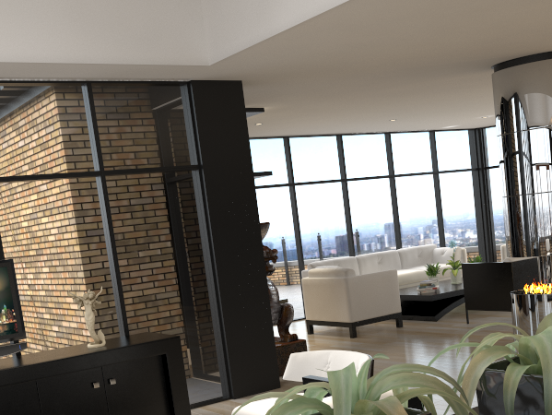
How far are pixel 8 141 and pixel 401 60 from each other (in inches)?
128

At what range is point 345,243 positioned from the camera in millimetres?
12871

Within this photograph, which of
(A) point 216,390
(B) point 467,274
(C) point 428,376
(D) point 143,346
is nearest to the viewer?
(C) point 428,376

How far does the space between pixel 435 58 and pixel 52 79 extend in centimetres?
317

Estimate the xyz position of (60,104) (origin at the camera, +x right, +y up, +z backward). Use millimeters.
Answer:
(-1644, 766, -6608)

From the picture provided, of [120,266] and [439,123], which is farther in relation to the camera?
[439,123]

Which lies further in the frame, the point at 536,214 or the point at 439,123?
the point at 439,123

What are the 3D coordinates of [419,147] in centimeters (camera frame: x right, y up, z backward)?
(242, 101, -1384)

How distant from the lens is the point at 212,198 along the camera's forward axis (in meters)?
7.11

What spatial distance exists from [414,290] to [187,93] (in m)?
5.28

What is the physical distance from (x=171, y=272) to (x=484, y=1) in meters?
3.29

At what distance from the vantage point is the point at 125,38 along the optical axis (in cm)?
624

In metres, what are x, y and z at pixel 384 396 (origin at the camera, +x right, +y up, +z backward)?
(0.43, -0.74, -3.12)

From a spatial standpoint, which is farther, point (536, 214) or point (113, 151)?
point (536, 214)

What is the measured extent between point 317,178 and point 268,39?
689 cm

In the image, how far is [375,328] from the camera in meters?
10.3

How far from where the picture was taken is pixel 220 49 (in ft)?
21.0

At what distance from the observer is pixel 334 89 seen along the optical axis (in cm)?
844

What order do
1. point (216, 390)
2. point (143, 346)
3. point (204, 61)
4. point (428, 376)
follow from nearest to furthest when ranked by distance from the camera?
point (428, 376), point (143, 346), point (204, 61), point (216, 390)

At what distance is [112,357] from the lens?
580cm

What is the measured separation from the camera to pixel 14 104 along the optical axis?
21.1 ft

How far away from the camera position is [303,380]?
3806mm

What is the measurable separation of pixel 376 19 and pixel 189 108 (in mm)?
2106
